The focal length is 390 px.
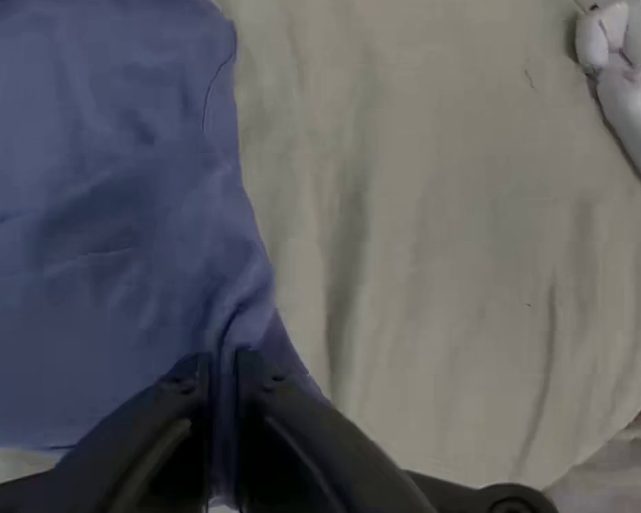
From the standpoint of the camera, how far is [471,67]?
0.863ft

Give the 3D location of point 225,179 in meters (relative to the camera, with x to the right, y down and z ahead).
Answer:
(-0.046, -0.037, 0.184)

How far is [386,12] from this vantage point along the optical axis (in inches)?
10.84

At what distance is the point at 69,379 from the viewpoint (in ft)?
0.463

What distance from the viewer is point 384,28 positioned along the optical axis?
0.872ft

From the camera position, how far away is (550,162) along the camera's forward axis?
0.240 metres

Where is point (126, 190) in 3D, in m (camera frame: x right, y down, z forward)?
(-0.093, -0.031, 0.171)

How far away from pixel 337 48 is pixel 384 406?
0.733ft

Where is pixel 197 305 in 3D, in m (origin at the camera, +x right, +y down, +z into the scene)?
(-0.050, 0.021, 0.156)

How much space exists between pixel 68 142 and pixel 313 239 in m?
0.144

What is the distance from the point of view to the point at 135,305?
154 millimetres

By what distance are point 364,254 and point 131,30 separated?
0.204 meters

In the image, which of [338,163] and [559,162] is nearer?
[338,163]

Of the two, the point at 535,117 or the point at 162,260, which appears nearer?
the point at 162,260

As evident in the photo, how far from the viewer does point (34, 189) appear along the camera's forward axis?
0.544ft

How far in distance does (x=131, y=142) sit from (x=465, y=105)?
0.700ft

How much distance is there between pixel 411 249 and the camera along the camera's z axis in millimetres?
200

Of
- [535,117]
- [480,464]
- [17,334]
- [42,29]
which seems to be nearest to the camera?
[17,334]

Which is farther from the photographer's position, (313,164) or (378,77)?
(378,77)

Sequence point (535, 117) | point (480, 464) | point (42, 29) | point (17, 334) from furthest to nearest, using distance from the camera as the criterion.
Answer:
1. point (535, 117)
2. point (42, 29)
3. point (480, 464)
4. point (17, 334)

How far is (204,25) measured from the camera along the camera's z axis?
0.224 metres

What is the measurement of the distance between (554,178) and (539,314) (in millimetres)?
95

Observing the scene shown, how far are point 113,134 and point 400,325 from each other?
0.584 ft
